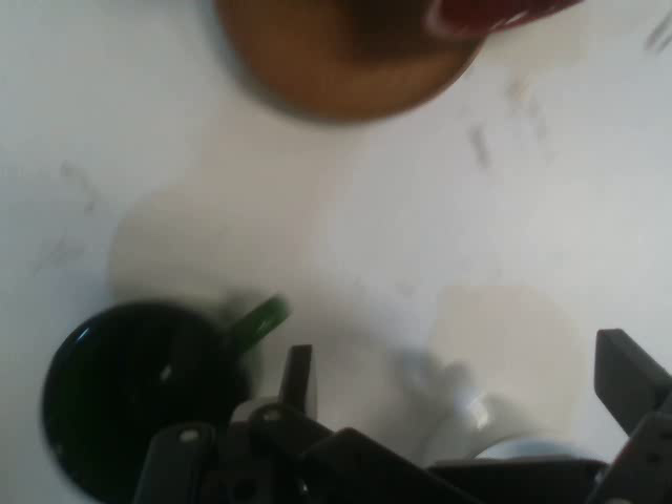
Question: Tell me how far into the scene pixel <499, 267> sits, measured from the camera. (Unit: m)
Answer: Approximately 0.350 m.

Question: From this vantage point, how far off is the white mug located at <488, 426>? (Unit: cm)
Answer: Somewhere near 35.0 cm.

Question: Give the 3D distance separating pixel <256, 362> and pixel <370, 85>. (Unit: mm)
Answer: approx 163 mm

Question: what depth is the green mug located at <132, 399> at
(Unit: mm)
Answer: 321 mm, roughly.

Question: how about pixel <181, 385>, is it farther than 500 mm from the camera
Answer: no

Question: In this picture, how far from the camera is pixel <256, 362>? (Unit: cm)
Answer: Around 35.1 cm.

